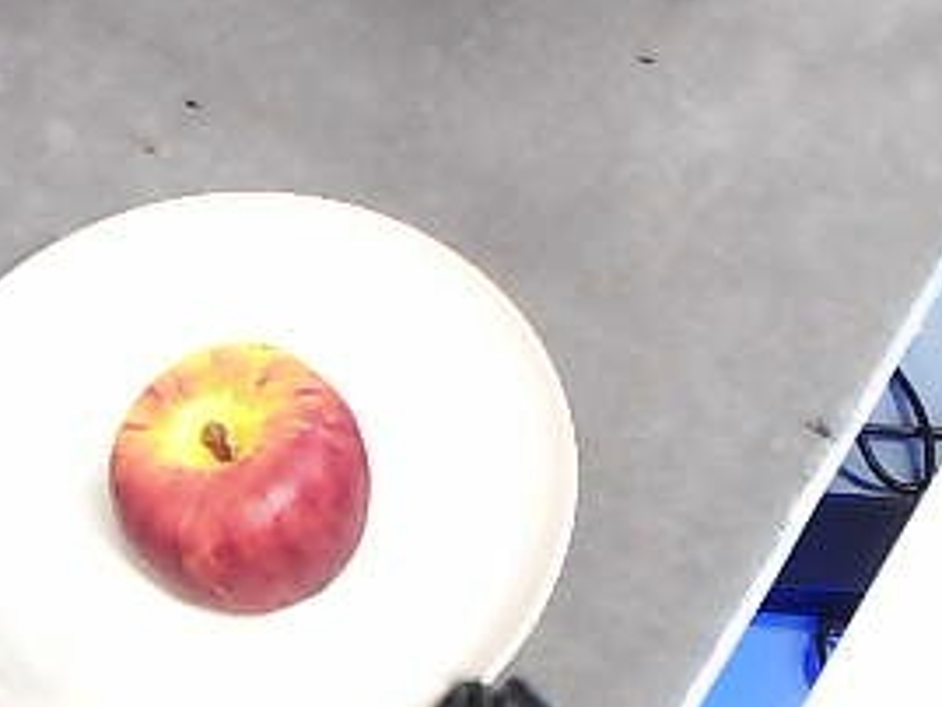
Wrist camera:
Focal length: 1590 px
[INFO] grip width for the apple @ 239,460 (m): 0.076
[INFO] distance camera to the apple @ 239,460 (m): 0.437
[INFO] real distance the plate @ 124,687 to the apple @ 239,460 (m): 0.073
